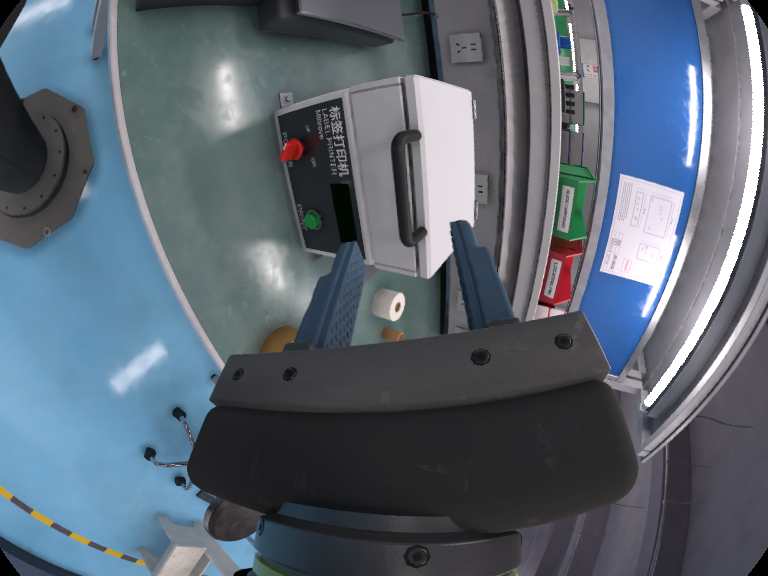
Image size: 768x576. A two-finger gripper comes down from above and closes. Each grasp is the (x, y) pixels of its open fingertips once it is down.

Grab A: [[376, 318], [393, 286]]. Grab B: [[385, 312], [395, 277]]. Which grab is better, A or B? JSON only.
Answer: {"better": "A", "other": "finger_hits_object"}

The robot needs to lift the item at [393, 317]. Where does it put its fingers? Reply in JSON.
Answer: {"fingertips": [[380, 321], [391, 285]]}

